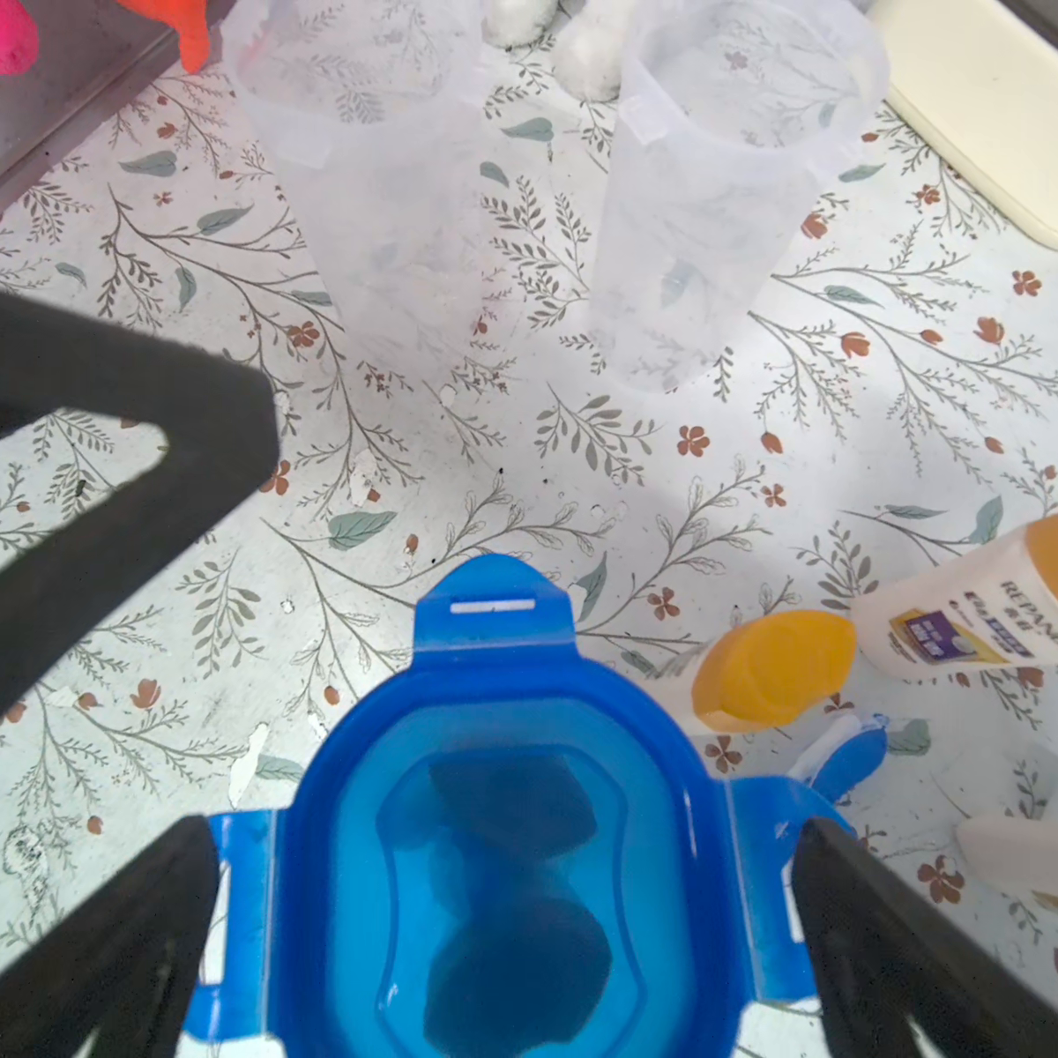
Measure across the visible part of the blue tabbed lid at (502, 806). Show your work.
Actual size ≈ 8.1 cm
Edge pixels: (290, 806), (728, 806)
Size in pixels = 728 - 290 = 438 px
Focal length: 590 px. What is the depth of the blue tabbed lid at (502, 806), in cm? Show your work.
Distance from the camera = focal length × actual size / size in pixels = 590 × 8.1 / 438 = 10.9 cm
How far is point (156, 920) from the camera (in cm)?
8.0
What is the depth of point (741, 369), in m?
0.310
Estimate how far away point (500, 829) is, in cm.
10.8
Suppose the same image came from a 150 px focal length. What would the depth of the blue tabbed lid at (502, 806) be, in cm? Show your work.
Distance from the camera = focal length × actual size / size in pixels = 150 × 8.1 / 438 = 2.8 cm
